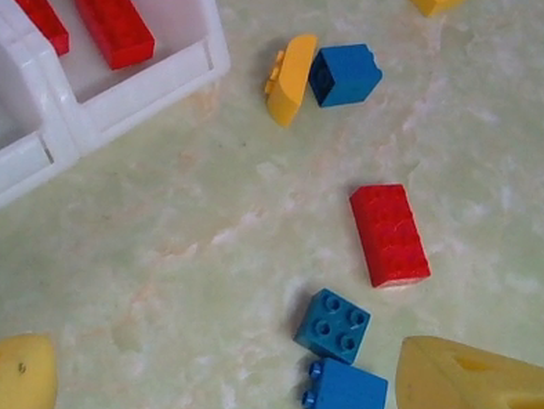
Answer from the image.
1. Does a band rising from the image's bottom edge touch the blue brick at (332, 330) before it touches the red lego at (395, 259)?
yes
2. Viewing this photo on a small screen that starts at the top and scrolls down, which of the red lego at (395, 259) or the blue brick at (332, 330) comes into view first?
the red lego
